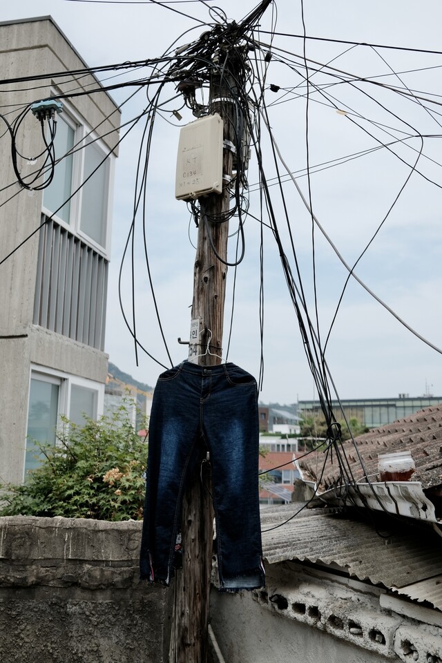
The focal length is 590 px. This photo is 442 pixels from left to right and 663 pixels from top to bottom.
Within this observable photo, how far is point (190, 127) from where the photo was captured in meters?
4.42

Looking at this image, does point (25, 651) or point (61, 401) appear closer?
point (25, 651)

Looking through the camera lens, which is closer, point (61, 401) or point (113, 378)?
point (61, 401)

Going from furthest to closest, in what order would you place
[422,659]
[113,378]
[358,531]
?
[113,378], [358,531], [422,659]

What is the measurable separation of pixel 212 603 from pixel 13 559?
1.80 m

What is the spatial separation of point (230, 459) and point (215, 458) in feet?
0.32

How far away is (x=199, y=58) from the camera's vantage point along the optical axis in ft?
15.4

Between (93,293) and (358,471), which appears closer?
(358,471)

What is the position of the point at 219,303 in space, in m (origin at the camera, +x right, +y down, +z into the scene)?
(-0.01, -0.20, 4.31)

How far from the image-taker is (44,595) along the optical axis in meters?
4.88

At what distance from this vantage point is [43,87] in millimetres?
7582

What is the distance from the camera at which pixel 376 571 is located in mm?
4121

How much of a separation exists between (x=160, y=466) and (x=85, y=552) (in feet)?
4.67

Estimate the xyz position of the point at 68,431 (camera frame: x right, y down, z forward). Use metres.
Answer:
(-1.82, 1.20, 7.06)

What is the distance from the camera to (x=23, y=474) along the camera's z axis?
7.09 meters

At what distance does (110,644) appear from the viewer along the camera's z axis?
4754 mm

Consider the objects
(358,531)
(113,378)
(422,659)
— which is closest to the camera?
(422,659)

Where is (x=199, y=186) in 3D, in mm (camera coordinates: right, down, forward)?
(-153, -1051, 4293)

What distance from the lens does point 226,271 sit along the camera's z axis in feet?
14.5

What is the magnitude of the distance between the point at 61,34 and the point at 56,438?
5600mm

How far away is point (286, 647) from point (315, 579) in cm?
57

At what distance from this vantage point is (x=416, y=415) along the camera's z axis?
867 cm

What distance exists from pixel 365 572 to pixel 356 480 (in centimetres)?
111
